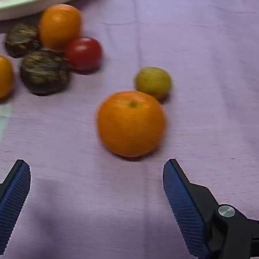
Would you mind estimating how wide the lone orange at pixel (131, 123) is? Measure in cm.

4.2 cm

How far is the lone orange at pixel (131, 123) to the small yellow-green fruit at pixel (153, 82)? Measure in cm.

4.7 cm

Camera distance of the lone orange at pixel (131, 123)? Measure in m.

0.135 m

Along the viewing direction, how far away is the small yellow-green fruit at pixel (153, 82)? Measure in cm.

16.8 cm

